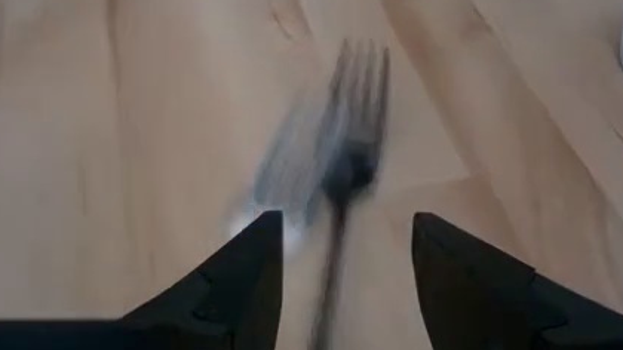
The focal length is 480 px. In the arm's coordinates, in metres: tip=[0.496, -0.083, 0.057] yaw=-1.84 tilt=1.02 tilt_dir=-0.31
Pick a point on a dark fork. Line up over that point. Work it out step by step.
Dark fork: pixel (361, 76)
Where the gripper would land: (336, 327)
Offset right in the image ~ 0.012 m
Offset up in the image ~ 0.109 m
Image right, in the arm's axes = (cos(yaw), sin(yaw)) = (cos(-1.84), sin(-1.84)) = (-0.266, -0.964)
Image up, in the arm's axes = (-sin(yaw), cos(yaw)) = (0.964, -0.266)
Move = offset right * image right + offset up * image up = 0.012 * (-0.266, -0.964) + 0.109 * (0.964, -0.266) = (0.102, -0.041) m
New position = tip + move = (0.496, -0.083) + (0.102, -0.041) = (0.598, -0.124) m
Distance to move = sqrt(0.102**2 + (-0.041)**2) = 0.110 m
Lined up before the move (within 0.02 m)? 0.110 >= 0.02, so no
